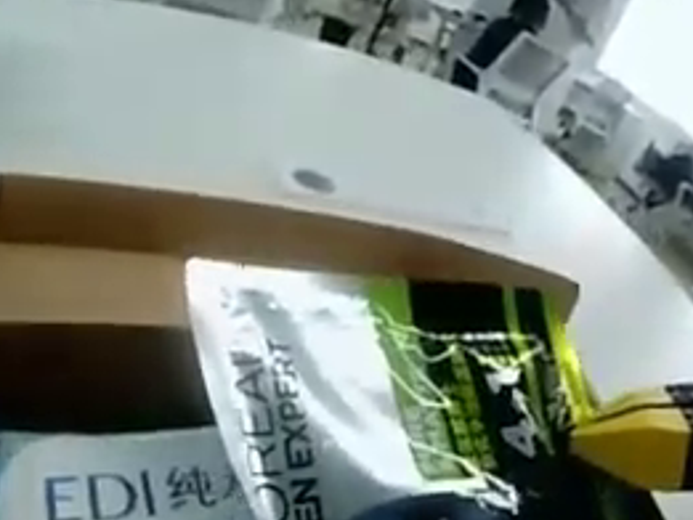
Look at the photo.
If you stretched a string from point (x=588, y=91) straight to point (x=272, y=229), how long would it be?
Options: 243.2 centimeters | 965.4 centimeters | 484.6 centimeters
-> 484.6 centimeters
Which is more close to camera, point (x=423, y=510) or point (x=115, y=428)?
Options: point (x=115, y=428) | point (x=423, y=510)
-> point (x=423, y=510)
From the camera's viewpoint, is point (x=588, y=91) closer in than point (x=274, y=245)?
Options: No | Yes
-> No
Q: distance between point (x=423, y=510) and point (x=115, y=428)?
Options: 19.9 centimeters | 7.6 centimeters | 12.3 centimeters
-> 12.3 centimeters
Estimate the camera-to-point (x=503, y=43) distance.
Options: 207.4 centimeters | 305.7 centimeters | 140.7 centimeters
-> 305.7 centimeters
